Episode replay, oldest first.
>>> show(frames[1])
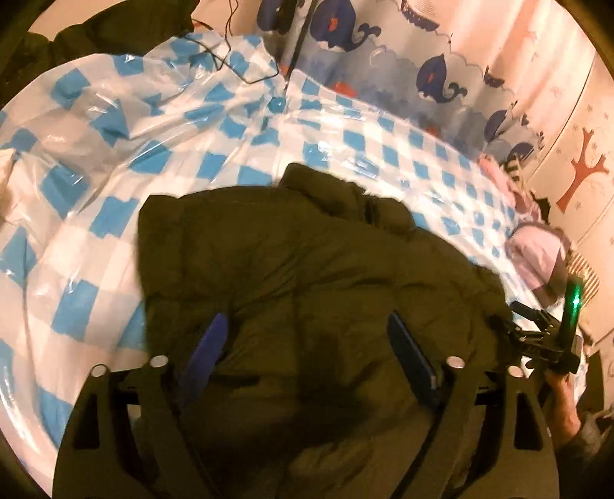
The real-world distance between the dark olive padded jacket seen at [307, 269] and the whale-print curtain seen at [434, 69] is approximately 983 mm.
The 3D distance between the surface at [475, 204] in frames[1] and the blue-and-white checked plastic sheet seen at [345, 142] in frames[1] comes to 483 mm.
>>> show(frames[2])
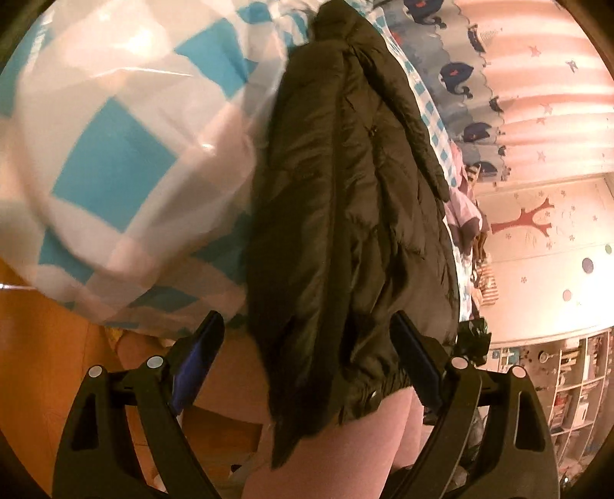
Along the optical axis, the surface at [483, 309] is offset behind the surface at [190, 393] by 1318 mm.
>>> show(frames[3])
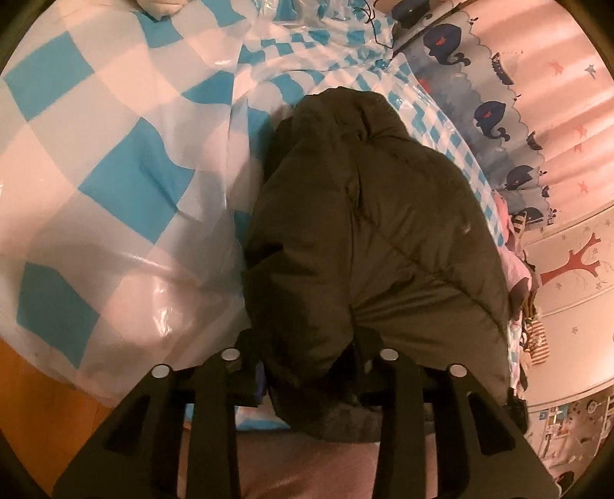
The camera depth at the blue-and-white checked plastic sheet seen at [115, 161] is 92 mm.
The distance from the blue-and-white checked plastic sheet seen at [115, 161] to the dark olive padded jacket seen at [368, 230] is 159 mm.
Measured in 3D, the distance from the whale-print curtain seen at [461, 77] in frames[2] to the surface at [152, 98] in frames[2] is 1449 mm.
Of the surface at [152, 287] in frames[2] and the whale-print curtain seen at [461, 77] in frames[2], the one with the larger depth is the whale-print curtain seen at [461, 77] in frames[2].
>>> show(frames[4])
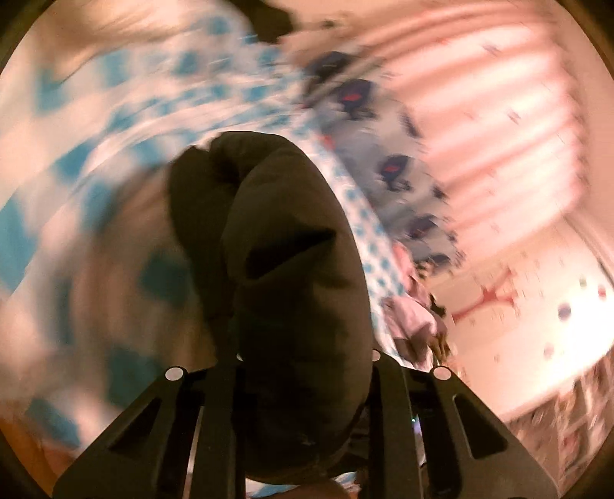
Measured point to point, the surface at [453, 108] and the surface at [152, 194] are 1337 mm apart.
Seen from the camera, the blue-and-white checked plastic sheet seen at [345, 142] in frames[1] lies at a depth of 491 mm.
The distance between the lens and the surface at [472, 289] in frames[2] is 1085 mm.
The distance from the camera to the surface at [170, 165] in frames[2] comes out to 113 mm.
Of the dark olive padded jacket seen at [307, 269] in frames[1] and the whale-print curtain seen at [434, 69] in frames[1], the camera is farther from the whale-print curtain.
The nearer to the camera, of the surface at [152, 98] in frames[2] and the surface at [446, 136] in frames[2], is the surface at [152, 98] in frames[2].
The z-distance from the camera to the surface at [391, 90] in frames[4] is 884 mm.
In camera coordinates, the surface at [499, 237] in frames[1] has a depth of 589 mm.
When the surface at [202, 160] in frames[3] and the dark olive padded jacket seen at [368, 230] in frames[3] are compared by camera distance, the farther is the dark olive padded jacket seen at [368, 230] in frames[3].
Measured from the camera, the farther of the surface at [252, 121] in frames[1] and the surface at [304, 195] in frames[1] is the surface at [252, 121] in frames[1].
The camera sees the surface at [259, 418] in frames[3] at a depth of 134 mm.
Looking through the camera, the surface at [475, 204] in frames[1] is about 613 mm away.
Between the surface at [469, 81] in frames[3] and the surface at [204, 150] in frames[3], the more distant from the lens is the surface at [469, 81] in frames[3].
